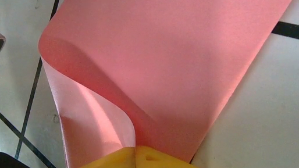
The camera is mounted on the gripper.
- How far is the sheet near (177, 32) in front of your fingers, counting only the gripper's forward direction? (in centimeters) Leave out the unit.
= 1.8
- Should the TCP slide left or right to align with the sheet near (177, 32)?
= right
